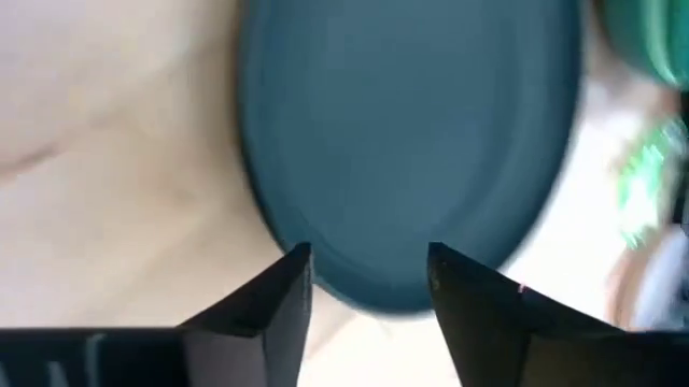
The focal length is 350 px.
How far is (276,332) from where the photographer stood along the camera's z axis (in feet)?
0.208

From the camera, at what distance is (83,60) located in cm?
9.9

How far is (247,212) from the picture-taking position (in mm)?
140

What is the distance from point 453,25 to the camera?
182 millimetres

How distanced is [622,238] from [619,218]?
45 millimetres

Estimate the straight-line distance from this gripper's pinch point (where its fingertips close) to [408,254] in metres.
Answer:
0.083

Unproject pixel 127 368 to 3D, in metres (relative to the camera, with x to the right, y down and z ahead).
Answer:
(-0.022, 0.018, 0.035)

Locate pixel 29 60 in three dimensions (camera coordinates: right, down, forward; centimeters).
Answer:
(-8.4, -3.6, 9.3)

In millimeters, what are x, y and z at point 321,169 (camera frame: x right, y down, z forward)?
(-9, -12, 155)

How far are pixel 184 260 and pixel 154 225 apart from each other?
1.8 cm

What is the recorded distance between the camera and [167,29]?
0.358 ft

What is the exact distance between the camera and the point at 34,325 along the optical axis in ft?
0.354

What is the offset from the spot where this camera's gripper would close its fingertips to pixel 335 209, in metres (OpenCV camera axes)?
(-0.014, -0.012, 0.052)

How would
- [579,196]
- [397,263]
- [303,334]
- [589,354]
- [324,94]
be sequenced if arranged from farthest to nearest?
[579,196]
[397,263]
[324,94]
[303,334]
[589,354]

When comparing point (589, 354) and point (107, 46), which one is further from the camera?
point (107, 46)

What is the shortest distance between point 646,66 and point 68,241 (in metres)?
0.362

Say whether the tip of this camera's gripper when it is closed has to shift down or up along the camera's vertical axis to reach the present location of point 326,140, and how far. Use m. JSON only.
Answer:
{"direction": "up", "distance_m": 0.043}

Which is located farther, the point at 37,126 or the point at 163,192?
the point at 163,192

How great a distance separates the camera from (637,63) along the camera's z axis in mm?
258

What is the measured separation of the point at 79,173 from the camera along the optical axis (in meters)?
0.105

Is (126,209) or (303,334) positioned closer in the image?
(303,334)

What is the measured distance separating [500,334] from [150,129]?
0.115 m

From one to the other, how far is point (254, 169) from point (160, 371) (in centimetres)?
10.4

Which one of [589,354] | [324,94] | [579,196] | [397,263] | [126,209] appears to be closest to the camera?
[589,354]

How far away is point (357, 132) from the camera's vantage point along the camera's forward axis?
163 mm

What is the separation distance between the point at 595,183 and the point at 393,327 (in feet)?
0.906

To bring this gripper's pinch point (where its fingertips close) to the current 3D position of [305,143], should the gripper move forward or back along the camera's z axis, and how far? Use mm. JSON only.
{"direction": "forward", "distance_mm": 39}
